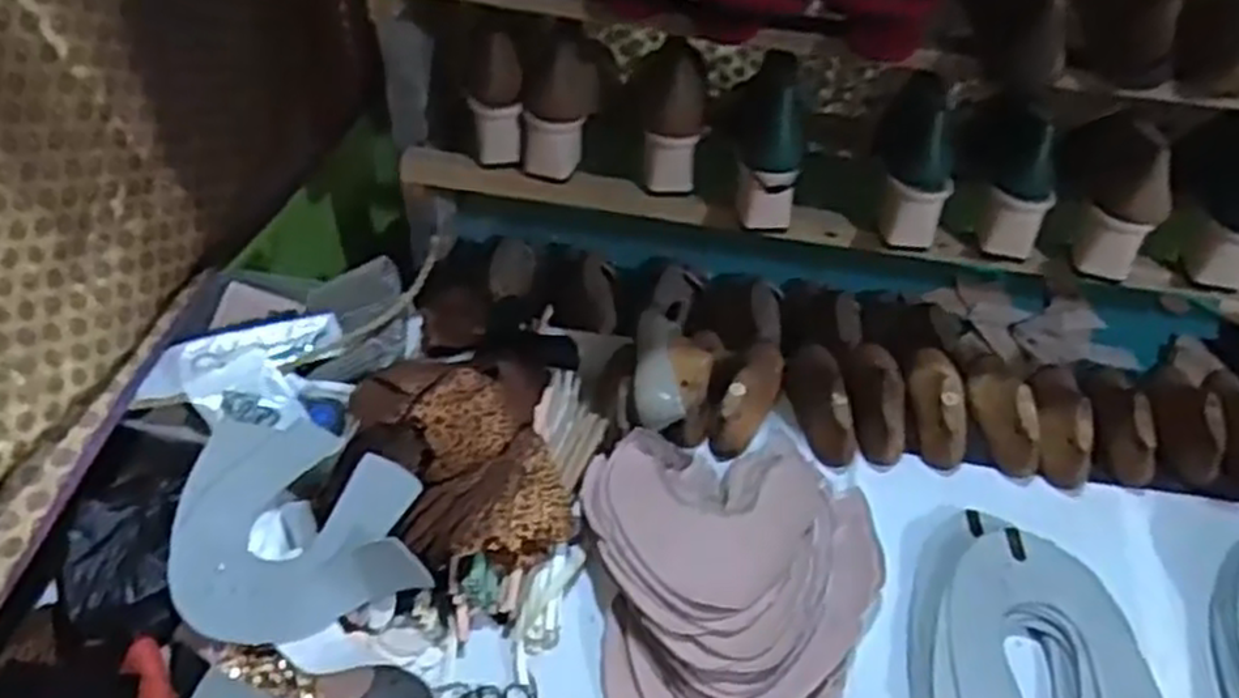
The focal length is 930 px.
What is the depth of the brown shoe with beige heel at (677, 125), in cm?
89.4
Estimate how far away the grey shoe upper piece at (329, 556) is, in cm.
70.2
